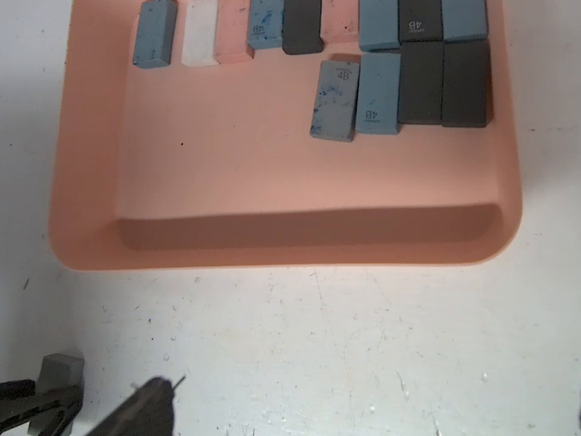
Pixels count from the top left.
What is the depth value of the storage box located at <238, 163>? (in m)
about 0.279 m
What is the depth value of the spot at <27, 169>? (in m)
about 0.357 m
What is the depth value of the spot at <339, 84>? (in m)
about 0.241 m
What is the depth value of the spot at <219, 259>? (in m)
about 0.268 m
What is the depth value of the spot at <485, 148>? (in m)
about 0.214 m
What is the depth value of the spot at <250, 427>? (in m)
about 0.267 m
